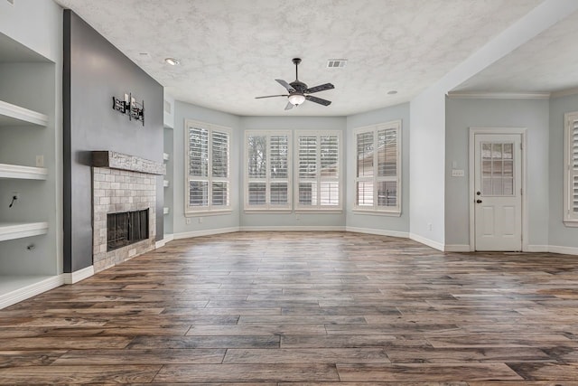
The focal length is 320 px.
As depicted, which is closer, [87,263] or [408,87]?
[87,263]

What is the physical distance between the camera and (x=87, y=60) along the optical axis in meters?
3.82

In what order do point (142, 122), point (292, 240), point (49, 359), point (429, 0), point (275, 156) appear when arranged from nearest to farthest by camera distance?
point (49, 359) < point (429, 0) < point (142, 122) < point (292, 240) < point (275, 156)

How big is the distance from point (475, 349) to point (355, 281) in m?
1.58

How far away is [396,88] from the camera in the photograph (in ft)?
19.7

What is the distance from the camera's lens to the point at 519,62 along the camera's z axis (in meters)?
4.15

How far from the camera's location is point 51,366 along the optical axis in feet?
6.01

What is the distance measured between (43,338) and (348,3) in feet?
12.9

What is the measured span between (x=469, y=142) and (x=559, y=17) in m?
2.52

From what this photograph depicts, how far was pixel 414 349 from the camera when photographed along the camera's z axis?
6.62ft

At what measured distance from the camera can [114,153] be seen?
404cm

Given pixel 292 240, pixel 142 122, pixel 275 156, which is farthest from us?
pixel 275 156

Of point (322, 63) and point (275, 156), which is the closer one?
point (322, 63)

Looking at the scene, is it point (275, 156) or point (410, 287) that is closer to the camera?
point (410, 287)

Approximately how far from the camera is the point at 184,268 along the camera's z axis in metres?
4.18

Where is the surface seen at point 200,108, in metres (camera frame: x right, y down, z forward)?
(-2.04, -1.97, 7.32)

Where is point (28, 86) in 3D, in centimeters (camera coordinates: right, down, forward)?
(-280, -114, 339)

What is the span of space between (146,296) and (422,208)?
5.32 metres

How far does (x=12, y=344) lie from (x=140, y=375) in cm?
107

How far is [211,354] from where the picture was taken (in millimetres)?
1961

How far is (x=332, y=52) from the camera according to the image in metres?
4.46

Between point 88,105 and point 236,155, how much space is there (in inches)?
175

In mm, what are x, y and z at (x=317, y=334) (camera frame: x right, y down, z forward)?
(202, 999, 2238)
